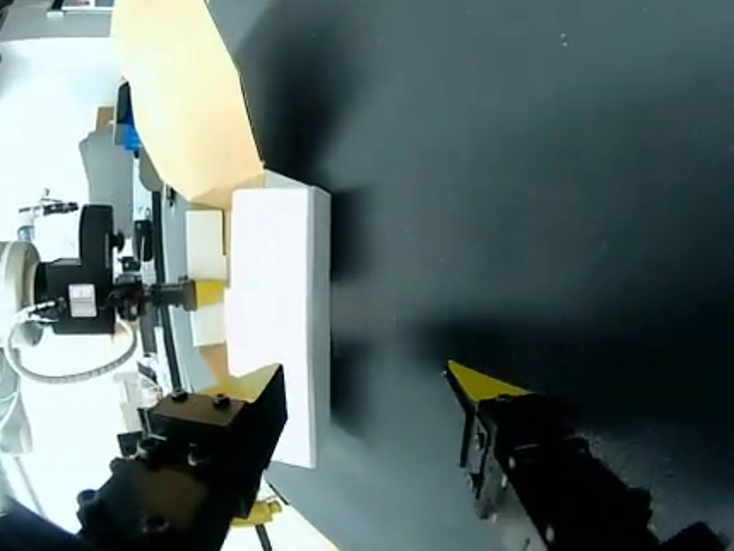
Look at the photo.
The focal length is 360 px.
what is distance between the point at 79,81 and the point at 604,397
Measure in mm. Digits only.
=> 3882
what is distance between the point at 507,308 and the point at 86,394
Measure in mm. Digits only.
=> 3639
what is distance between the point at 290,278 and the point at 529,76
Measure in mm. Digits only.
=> 119
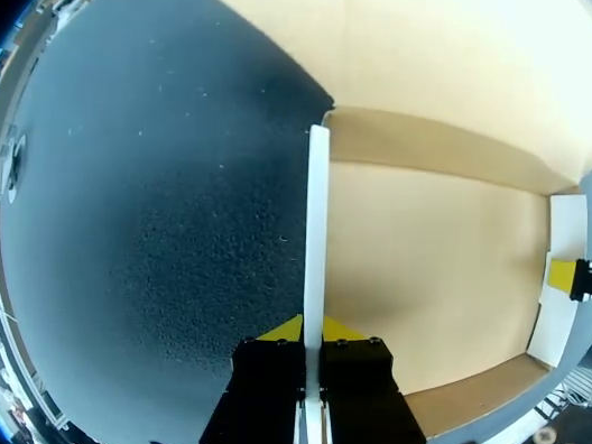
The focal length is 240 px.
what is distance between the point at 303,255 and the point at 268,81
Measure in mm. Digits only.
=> 92
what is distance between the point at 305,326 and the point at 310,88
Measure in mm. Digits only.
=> 112
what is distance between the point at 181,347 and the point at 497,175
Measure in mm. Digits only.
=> 214
